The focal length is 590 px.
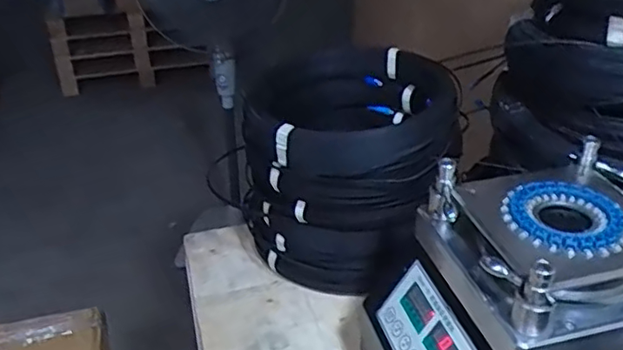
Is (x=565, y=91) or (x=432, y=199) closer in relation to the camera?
(x=432, y=199)

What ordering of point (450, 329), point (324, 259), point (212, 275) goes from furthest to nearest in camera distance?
point (212, 275), point (324, 259), point (450, 329)

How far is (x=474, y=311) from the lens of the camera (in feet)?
1.824

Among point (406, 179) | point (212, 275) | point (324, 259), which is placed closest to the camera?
point (406, 179)

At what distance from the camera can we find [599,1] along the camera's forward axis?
76.8 cm

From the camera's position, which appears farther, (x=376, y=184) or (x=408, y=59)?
(x=408, y=59)

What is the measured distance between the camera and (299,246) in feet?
2.828

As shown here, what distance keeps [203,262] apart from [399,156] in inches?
15.90

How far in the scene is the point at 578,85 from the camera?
2.673 ft

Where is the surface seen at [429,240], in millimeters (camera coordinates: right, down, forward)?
(130, 73, 654)

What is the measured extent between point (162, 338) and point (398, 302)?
109.8 centimetres

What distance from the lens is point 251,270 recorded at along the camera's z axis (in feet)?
3.126

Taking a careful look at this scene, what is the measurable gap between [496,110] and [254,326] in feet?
1.621

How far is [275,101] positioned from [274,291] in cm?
30.8

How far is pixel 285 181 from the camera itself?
798 mm

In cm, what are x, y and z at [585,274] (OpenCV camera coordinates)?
(23.8, 8.7, 51.4)

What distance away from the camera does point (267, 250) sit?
91.0 cm

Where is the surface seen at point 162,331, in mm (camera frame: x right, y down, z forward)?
(-404, 422, 1599)

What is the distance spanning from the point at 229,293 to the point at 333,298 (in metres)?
0.159

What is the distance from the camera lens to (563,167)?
2.221 feet

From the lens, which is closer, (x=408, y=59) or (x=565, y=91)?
(x=565, y=91)

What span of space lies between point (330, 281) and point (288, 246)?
0.081 m

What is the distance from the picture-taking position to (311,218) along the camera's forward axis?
827 mm
